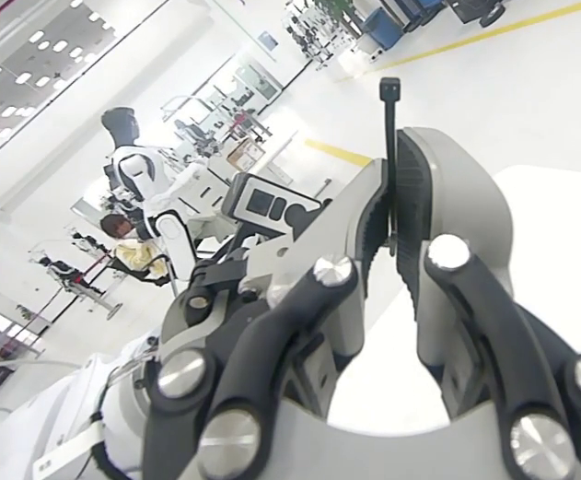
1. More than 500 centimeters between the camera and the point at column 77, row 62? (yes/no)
yes
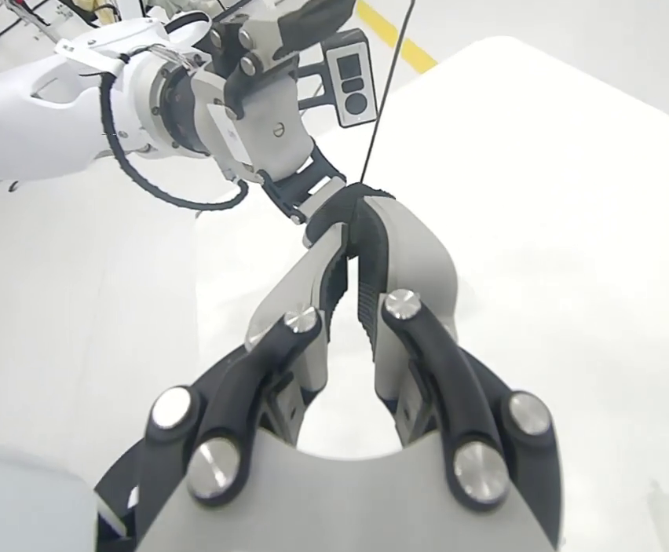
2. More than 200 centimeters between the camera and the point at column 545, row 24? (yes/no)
no
